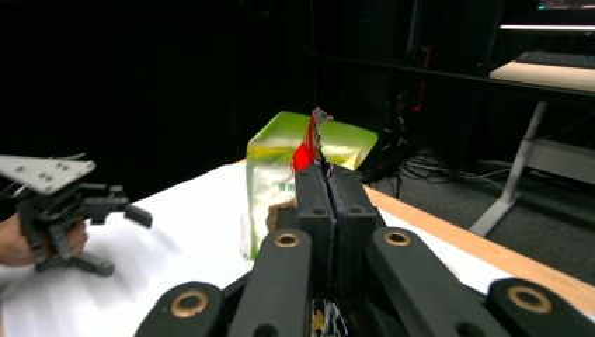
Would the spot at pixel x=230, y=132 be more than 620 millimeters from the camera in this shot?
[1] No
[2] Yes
[2]

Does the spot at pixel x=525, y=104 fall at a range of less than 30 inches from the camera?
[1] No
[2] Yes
[1]

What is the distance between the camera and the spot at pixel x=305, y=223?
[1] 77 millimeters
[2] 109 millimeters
[1]

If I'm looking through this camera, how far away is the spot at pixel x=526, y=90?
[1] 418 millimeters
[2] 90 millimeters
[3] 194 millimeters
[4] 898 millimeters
[4]

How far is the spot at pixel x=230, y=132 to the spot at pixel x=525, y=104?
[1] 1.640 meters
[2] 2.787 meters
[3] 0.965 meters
[1]

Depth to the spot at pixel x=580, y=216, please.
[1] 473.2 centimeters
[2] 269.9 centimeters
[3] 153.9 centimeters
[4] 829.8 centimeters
[3]

